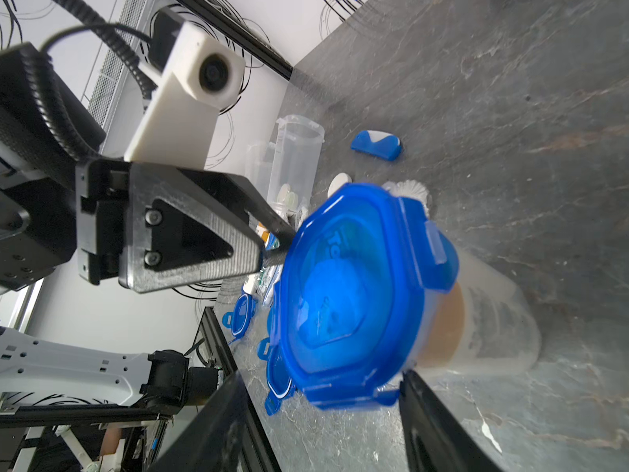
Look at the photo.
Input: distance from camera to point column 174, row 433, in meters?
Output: 0.714
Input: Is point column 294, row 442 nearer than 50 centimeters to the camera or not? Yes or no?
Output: yes
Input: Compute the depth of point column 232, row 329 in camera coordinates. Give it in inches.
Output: 22.1
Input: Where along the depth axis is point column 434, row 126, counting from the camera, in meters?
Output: 0.279
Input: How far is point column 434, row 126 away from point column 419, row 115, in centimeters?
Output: 3.1
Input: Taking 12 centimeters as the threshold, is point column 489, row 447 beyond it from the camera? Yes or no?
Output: yes
